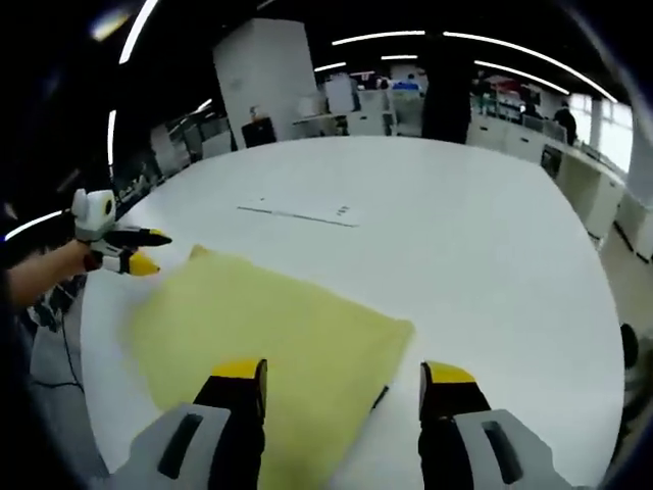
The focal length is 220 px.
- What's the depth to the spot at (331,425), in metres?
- 0.122 metres
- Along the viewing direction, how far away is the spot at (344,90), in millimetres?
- 1725 millimetres
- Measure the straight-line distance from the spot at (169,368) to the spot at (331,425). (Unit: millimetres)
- 195 millimetres
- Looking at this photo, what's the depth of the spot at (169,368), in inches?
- 6.7 inches
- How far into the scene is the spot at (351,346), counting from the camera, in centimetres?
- 17.4 centimetres
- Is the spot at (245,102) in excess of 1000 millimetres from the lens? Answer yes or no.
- Yes
